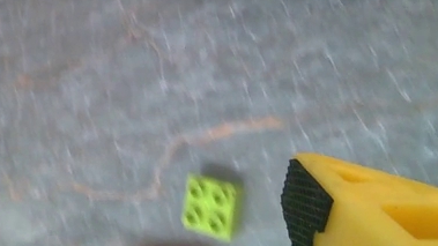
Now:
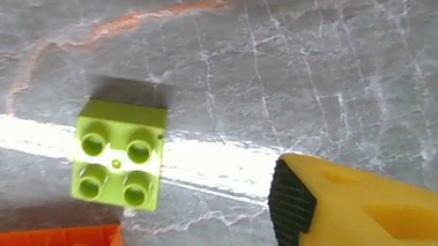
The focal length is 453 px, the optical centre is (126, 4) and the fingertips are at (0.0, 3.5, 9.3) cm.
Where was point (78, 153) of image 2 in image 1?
[187, 199]
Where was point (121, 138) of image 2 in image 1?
[210, 190]
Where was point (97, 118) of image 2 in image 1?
[200, 179]
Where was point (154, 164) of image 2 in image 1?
[227, 208]
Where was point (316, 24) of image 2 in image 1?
[330, 141]
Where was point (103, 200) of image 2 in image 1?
[198, 228]
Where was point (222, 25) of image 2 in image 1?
[276, 138]
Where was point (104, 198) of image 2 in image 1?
[199, 226]
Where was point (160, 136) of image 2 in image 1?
[231, 192]
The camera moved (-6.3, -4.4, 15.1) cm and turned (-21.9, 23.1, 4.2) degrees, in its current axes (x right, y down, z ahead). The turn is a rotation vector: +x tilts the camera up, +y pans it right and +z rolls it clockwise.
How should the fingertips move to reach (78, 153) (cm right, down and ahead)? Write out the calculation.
In image 1: (187, 199)
Lens distortion: small
With the camera's turn undone = (187, 199) rotated by (21.9, -23.1, -4.2) degrees = (9, 17)
Parallax in y = 17 - 153 = -136 px
Pixels from centre = 17 - 4 = 13 px
Depth = (focal length × move down - pixels from centre × move ahead) / parallax = (453 × (-4.4) - 13 × 15.1) / (-136) = (-1993.2 - 196.3) / (-136) = -2189.5 / (-136) = 16.1 cm
Right of the camera = (x - centre x) × depth / focal length = (78 - 126) × 16.1 / 453 = -1.7 cm
Down from the camera = (y - centre y) × depth / focal length = (153 - 4) × 16.1 / 453 = 5.3 cm
Offset = (right, down, depth) - fingertips = (-1.7, 5.3, 16.1) - (0.0, 3.5, 9.3) = (-1.7, 1.8, 6.8) cm
Would the fingertips close on that exact spot? no
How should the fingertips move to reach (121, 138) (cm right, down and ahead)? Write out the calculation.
In image 1: (210, 190)
Lens distortion: small
With the camera's turn undone = (210, 190) rotated by (21.9, -23.1, -4.2) degrees = (30, 6)
Parallax in y = 6 - 138 = -132 px
Pixels from centre = 6 - 4 = 2 px
Depth = (focal length × move down - pixels from centre × move ahead) / parallax = (453 × (-4.4) - 2 × 15.1) / (-132) = (-1993.2 - 30.2) / (-132) = -2023.4 / (-132) = 15.3 cm
Right of the camera = (x - centre x) × depth / focal length = (121 - 126) × 15.3 / 453 = -0.2 cm
Down from the camera = (y - centre y) × depth / focal length = (138 - 4) × 15.3 / 453 = 4.5 cm
Offset = (right, down, depth) - fingertips = (-0.2, 4.5, 15.3) - (0.0, 3.5, 9.3) = (-0.2, 1.0, 6.0) cm
Would the fingertips close on that exact spot? no
